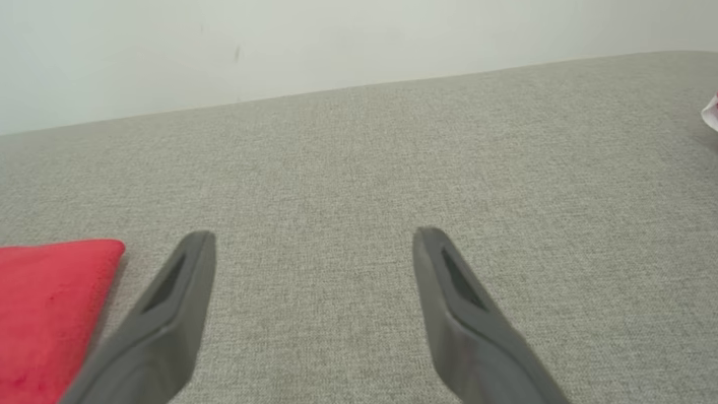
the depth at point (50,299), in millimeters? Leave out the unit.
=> 196
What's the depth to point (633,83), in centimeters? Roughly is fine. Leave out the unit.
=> 38
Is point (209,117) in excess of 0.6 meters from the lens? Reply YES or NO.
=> NO.
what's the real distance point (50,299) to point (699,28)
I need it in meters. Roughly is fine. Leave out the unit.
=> 0.70
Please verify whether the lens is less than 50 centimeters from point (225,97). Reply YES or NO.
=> NO.
